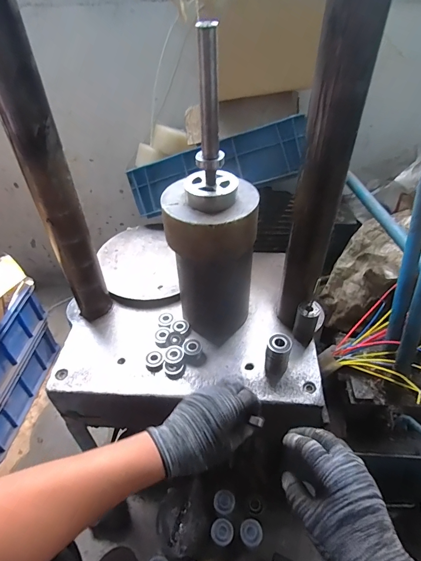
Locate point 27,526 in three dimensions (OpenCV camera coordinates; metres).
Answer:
(-0.182, 0.244, 0.346)

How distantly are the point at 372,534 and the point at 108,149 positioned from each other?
109.0 centimetres

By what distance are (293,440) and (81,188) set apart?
102.9 centimetres

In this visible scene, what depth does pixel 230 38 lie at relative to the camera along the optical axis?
0.71 meters

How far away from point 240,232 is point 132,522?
28.82 inches

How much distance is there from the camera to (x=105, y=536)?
0.79m

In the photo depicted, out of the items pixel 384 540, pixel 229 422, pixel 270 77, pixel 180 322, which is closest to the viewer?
pixel 384 540

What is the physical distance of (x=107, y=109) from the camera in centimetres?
100.8

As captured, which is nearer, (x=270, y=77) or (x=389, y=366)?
(x=389, y=366)

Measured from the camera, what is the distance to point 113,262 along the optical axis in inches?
30.84

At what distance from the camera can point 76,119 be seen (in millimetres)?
1010

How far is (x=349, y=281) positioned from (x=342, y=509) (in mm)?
531

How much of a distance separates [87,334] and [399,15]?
1041 mm

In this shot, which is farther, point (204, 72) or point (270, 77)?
point (270, 77)

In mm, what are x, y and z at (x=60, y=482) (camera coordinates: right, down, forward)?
(-162, 218, 375)

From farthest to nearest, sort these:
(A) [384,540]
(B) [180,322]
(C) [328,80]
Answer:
(B) [180,322] → (C) [328,80] → (A) [384,540]

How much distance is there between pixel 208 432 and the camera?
43.4cm

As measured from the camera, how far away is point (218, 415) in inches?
17.41

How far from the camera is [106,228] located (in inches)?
49.45

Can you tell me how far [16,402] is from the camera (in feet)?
3.19

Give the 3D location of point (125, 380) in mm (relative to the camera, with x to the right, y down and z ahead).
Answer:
(-145, 170, 591)

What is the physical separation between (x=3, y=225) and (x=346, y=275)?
3.907 ft

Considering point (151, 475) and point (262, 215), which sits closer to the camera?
point (151, 475)
